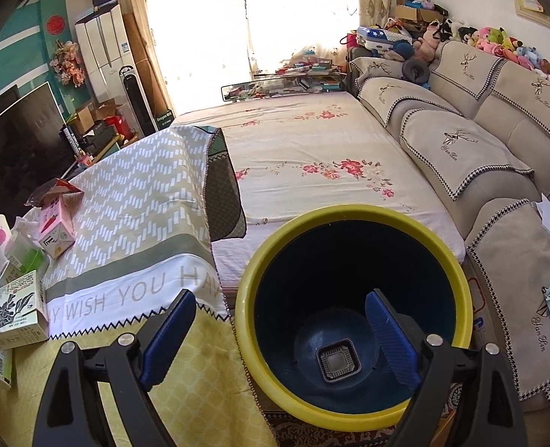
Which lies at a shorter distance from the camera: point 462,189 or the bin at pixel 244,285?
The bin at pixel 244,285.
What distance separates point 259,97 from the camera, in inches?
81.6 in.
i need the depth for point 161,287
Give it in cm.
16.2 cm.
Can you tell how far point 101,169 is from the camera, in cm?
30.0 cm.
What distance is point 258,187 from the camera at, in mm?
1047 mm.
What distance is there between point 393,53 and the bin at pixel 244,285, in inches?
83.9 in.
